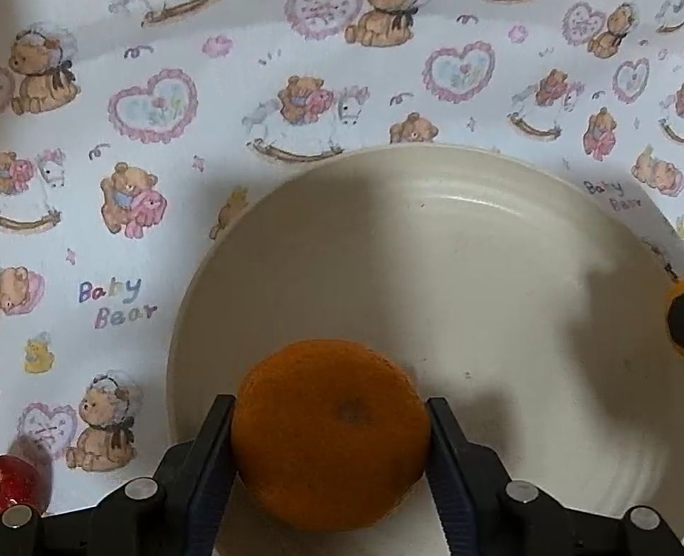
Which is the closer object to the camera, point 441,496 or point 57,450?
point 441,496

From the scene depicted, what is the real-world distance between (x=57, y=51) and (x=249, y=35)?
71 millimetres

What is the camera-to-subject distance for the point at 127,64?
0.430 feet

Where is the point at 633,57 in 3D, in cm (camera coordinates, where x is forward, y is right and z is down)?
(19.0, 17.1, -13.0)

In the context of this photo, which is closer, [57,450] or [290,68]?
[57,450]

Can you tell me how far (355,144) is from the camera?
0.19 meters

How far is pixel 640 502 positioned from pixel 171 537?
14.8 centimetres

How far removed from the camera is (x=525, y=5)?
0.15 m

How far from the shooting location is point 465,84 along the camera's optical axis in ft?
0.60

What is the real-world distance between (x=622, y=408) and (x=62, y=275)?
9.50 inches

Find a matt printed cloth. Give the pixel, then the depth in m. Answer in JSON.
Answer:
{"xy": [202, 102], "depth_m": 0.156}

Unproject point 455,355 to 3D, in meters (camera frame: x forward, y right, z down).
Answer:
(0.151, 0.041, 0.028)

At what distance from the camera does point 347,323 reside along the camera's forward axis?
0.16 meters

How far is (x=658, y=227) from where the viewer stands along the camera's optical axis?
20.5 cm

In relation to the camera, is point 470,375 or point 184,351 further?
point 470,375

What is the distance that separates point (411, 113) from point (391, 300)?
0.09m

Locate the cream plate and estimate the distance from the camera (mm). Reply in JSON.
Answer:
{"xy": [542, 260], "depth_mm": 174}

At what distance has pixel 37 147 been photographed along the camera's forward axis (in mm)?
140

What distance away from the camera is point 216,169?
0.590 ft
